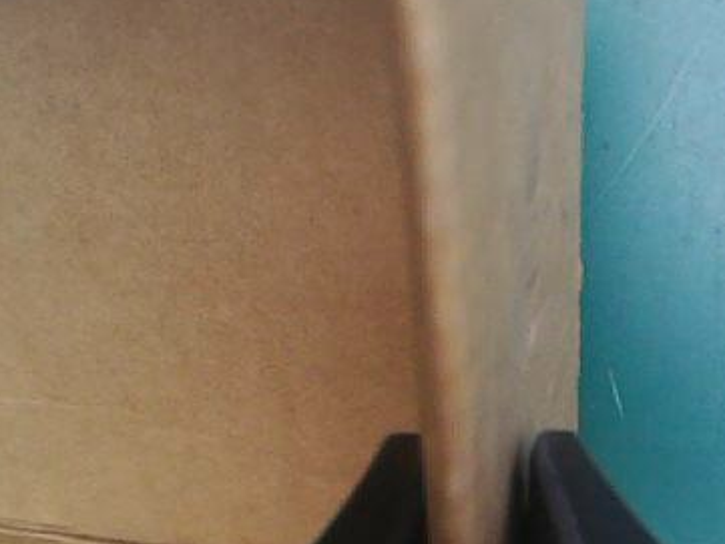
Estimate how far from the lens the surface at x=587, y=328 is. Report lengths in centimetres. 21.4 cm
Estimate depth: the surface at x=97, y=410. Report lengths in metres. 0.209 m
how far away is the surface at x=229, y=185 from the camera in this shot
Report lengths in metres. 0.179 m
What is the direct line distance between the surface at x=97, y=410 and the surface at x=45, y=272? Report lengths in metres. 0.031 m
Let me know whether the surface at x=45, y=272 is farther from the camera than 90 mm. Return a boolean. True
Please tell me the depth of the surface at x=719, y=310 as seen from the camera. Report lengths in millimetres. 206 mm
